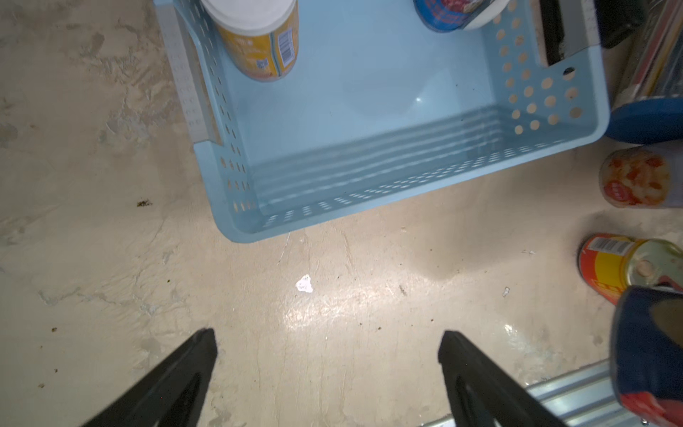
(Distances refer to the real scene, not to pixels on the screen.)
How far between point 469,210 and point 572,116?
109 mm

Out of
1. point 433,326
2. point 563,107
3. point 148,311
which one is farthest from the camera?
point 433,326

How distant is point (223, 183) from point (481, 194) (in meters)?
0.26

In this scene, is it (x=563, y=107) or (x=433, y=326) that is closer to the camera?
(x=563, y=107)

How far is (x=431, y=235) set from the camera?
25.5 centimetres

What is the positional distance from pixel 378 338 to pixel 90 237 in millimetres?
290

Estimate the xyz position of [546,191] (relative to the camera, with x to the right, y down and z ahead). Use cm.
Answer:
(24.2, -1.7, 27.0)

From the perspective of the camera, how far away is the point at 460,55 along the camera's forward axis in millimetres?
251

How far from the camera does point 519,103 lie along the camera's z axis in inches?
9.21

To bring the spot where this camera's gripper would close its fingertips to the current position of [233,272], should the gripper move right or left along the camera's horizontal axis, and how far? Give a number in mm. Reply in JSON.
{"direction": "left", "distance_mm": 96}

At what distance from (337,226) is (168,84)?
20.1 cm

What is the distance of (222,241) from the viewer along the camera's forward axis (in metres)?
0.23

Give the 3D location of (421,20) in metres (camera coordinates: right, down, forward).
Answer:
(0.091, -0.180, 0.244)

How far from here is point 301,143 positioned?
0.763 ft

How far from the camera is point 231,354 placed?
234 mm

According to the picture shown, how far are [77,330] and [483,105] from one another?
44.9 centimetres

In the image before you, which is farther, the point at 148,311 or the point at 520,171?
the point at 520,171

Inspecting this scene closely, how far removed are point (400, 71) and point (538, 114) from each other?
0.13 metres

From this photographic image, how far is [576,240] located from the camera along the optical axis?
277mm

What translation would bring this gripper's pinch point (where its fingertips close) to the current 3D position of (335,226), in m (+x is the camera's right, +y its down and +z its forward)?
(0.002, -0.033, 0.147)

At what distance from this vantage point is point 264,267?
0.24 m

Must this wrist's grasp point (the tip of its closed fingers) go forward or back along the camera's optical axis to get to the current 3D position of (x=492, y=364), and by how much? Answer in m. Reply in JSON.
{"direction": "back", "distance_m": 0.021}

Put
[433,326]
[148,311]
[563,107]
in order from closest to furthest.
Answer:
1. [563,107]
2. [148,311]
3. [433,326]

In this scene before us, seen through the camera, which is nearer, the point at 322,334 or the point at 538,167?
the point at 322,334

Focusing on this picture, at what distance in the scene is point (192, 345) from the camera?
81 millimetres

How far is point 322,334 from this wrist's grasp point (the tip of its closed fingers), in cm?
16.6

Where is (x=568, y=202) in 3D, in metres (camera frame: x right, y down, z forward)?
(0.271, -0.006, 0.274)
